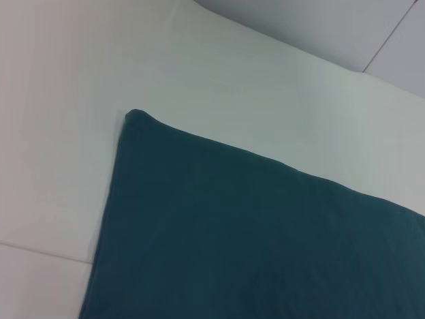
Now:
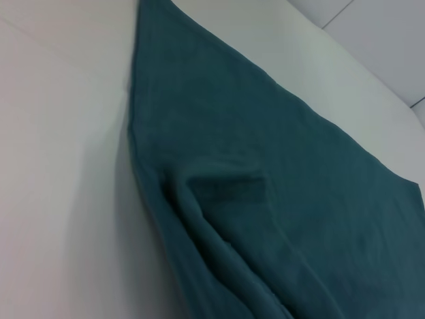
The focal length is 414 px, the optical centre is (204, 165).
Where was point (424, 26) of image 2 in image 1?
out of view
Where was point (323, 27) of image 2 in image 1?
[363, 70]
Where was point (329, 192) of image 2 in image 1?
[381, 305]
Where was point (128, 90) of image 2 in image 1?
[90, 262]
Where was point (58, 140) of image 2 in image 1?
out of view
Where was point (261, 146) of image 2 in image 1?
[275, 270]
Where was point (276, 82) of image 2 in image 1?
[299, 169]
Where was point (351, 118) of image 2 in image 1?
[411, 177]
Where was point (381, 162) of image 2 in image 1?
out of view
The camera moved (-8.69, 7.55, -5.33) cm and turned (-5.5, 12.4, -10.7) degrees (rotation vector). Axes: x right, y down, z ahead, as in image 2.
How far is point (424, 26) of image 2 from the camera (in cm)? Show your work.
Same point in image 1: out of view, so can't triangulate
Estimated depth ≈ 88.6 cm
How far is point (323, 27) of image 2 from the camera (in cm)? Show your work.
Same point in image 1: (363, 70)
Lens distortion: small
Corrected for the turn = (363, 70) rotated by (5.5, -12.4, 10.7) degrees = (287, 57)
Disparity in x = 287 − 323 = -36 px
Pixels from centre = 287 − 204 = 83 px
Depth = (focal length × move right − pixels from centre × move ahead) / disparity = (414 × (-8.69) − 83 × (-5.33)) / (-36) = (-3597.66 − (-442.39)) / (-36) = -3155.27 / (-36) = 87.6 cm
